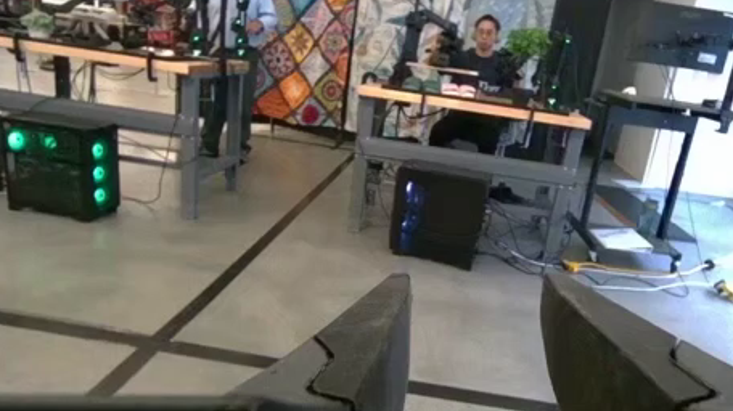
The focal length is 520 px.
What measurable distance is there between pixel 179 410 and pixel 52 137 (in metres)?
3.231

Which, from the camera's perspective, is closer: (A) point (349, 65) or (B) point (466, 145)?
(B) point (466, 145)

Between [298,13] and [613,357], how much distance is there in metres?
5.710

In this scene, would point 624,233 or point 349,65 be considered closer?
point 624,233

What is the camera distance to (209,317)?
83.90 inches

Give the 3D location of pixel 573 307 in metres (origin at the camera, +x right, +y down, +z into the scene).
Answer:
(0.035, 0.017, 0.084)

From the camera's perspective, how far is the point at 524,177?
113.79 inches

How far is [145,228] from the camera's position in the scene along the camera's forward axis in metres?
2.885

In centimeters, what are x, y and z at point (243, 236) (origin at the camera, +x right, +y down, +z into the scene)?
(-66.0, 17.2, 292.3)

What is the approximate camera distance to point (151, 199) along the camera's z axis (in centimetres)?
331.9

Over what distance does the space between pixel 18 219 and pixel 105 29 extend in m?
1.131

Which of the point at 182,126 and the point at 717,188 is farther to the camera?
the point at 717,188

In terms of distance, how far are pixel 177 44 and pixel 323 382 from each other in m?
3.501

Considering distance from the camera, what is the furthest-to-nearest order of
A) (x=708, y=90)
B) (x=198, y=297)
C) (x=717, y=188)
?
(x=717, y=188) > (x=708, y=90) > (x=198, y=297)

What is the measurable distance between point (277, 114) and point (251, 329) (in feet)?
12.983

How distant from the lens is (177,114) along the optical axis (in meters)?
3.031

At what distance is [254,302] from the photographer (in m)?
2.257

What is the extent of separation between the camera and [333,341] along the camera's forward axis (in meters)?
0.075

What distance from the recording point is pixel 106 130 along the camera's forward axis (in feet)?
9.645

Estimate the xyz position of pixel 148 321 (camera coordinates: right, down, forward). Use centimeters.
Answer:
(-81.5, 44.1, 205.4)

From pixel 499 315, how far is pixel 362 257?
82.0 cm

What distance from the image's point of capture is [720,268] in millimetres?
3055

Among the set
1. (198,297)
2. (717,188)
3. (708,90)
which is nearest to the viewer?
(198,297)
